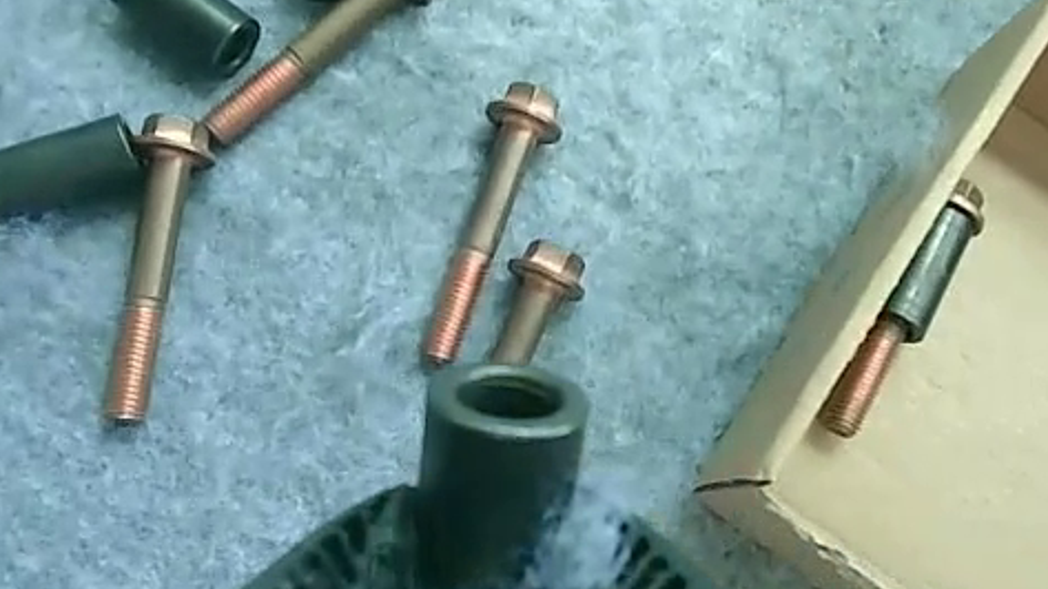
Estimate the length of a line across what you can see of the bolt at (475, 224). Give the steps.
Real span ≈ 7.0 cm
Edge pixels: (423, 338), (539, 87)
Apparent span = sqrt((539 - 423)^2 + (338 - 87)^2) = 277 px
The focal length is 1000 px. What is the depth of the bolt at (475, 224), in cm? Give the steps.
Depth = focal length * real span / apparent span = 1000 * 7.0 / 277 = 25.3 cm
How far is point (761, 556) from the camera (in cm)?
25.1
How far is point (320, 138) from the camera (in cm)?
26.0
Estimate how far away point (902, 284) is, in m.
0.254
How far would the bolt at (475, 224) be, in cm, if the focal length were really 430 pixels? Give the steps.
Depth = focal length * real span / apparent span = 430 * 7.0 / 277 = 10.9 cm
